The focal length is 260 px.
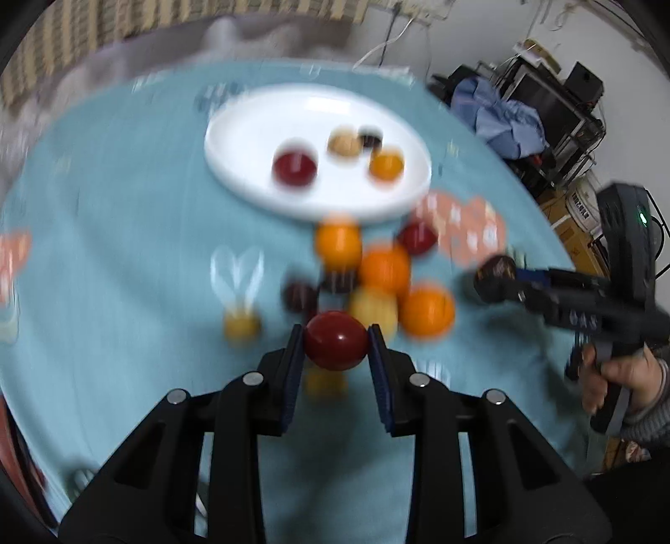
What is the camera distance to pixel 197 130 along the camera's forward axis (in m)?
0.259

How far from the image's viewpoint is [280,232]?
215mm

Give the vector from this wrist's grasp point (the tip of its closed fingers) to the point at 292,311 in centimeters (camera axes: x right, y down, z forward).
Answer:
(-2.8, -0.4, 3.9)

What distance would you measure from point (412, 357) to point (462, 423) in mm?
130

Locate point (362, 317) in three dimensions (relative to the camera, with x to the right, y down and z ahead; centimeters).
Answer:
(1.8, 3.4, 16.8)

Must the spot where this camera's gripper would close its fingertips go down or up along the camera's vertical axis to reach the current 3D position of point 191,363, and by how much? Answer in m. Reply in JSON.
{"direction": "down", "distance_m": 0.032}

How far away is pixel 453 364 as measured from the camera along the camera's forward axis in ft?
0.626

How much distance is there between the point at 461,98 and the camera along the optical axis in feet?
2.692

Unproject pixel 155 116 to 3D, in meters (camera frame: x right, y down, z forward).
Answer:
(-0.260, -0.218, 0.258)

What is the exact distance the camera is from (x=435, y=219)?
0.885ft

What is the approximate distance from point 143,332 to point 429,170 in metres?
0.316

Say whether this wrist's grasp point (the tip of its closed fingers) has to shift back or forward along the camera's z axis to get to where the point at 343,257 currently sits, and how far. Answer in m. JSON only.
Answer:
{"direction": "forward", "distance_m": 0.061}

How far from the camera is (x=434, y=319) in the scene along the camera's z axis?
17.2 centimetres

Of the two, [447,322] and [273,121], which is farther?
[273,121]

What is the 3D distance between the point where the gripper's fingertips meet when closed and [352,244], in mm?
82

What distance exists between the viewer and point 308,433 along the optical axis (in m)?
0.144

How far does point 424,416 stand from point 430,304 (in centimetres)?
12.2

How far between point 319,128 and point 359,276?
22.4 cm

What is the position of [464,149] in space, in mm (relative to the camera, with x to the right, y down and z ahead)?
(224, -203, 372)

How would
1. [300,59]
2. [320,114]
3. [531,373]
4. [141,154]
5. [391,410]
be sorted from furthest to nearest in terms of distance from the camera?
[300,59]
[320,114]
[141,154]
[531,373]
[391,410]

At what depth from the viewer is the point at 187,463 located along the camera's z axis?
0.148ft

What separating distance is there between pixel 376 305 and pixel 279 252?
89 millimetres

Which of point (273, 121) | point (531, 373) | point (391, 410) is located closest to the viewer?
point (391, 410)

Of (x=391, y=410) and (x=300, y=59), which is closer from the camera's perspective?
(x=391, y=410)

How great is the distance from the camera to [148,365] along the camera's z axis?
0.137 m

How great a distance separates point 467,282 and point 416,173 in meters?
0.137

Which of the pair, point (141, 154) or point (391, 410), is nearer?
point (391, 410)
